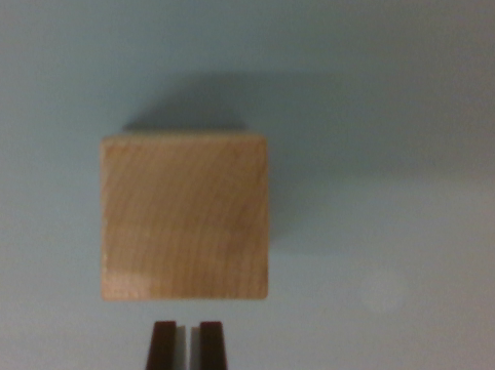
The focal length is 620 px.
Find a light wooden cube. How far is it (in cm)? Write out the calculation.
Pixel: (184, 195)
Edges: (103, 216), (269, 215)
Size in pixels = √((269 - 103)² + (216 - 215)²) = 166 px
Real size ≈ 4.3 cm
Distance = focal length × real size / size in pixels = 620 × 4.3 / 166 = 16.1 cm
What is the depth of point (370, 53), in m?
0.20
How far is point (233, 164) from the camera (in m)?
0.16
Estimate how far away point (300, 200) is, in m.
0.21
